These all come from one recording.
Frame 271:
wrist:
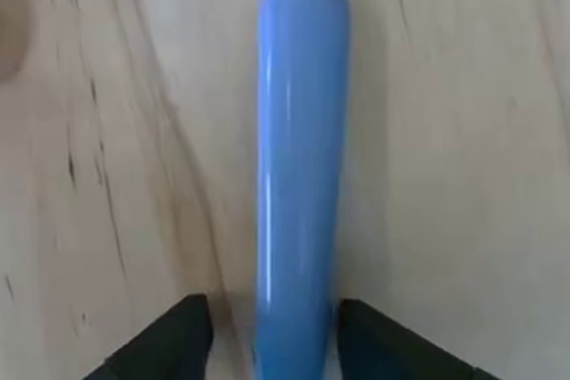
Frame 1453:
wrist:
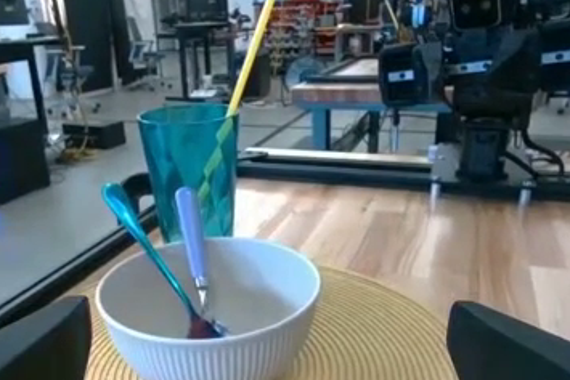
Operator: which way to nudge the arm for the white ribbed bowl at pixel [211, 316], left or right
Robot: left
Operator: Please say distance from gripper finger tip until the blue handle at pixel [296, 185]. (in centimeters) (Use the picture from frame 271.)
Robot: 3.1
